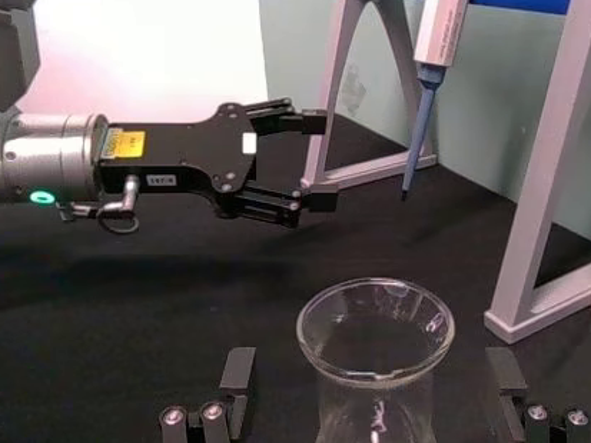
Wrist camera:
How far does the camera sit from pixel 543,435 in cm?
13.1 cm

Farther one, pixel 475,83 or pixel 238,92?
pixel 238,92

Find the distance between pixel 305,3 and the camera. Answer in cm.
87.6 cm

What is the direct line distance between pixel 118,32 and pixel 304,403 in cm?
86.2 cm

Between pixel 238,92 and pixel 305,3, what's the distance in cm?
29.1 cm

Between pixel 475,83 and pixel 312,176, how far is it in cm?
19.6 cm

